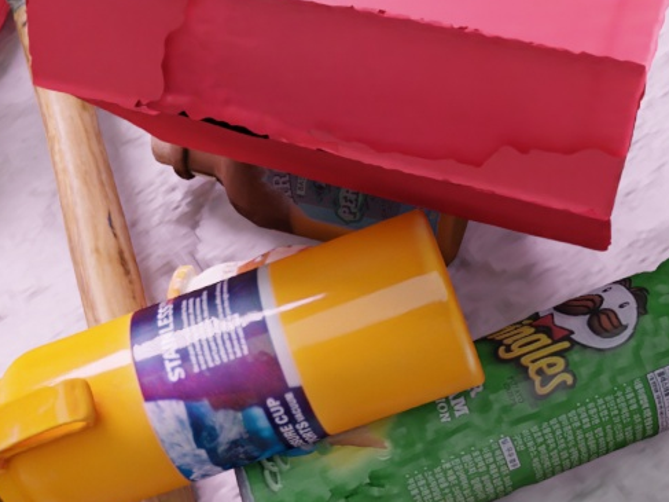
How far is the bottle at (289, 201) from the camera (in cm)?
61.0
